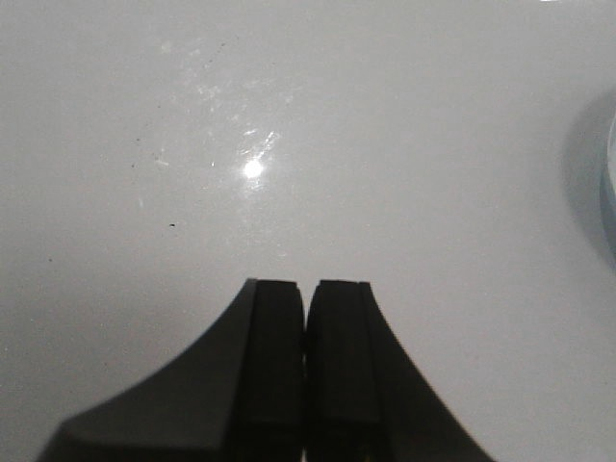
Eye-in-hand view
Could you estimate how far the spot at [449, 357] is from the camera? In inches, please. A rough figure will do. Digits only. 10
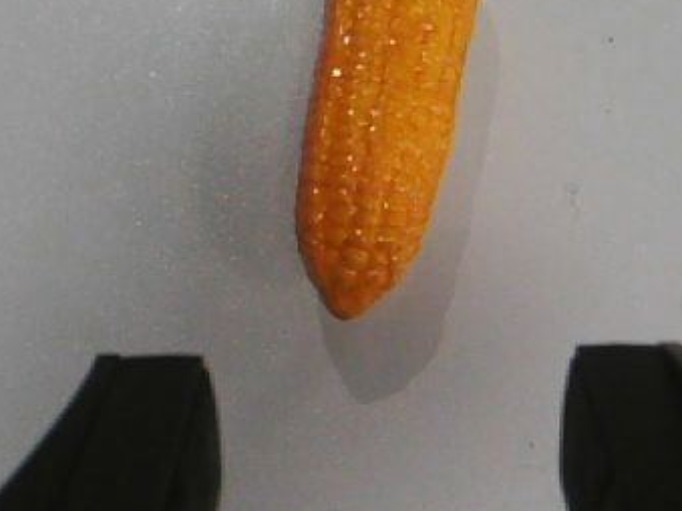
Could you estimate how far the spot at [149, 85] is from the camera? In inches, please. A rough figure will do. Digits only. 12
